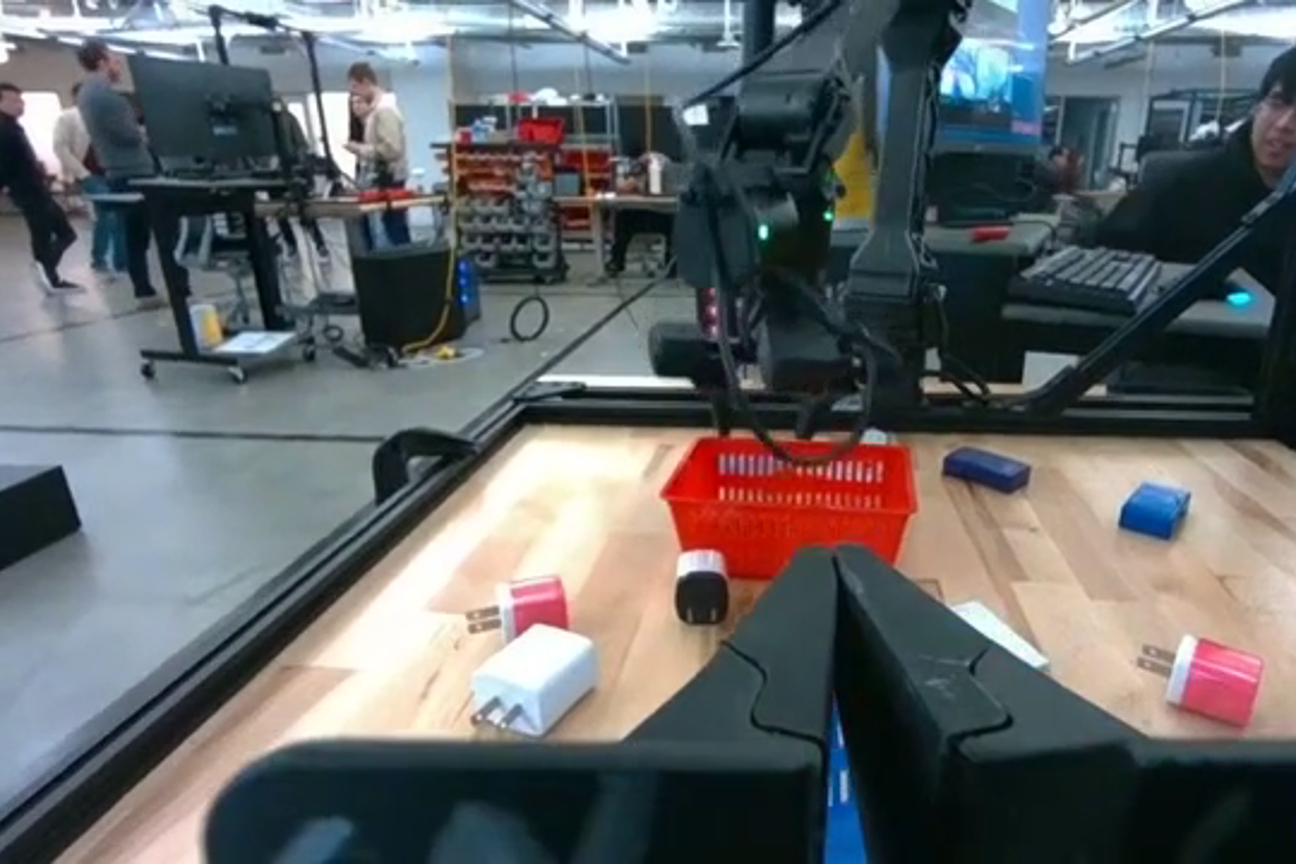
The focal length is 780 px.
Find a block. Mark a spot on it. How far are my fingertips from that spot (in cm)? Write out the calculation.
Where the fingertips would meet: at (832, 574), depth: about 11.0 cm
Block: at (30, 505), depth: about 217.1 cm
Forward = object depth - fingertip depth = 217.1 - 11.0 = 206.1 cm
Right of the fingertips: about -207.3 cm
Down from the fingertips: about 16.8 cm
Distance = sqrt(forward^2 + right^2 + down^2) = sqrt(206.1^2 + (-207.3)^2 + 16.8^2) = 292.8 cm
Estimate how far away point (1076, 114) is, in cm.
433.9
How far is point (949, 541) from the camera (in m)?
0.53
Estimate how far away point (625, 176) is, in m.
4.77
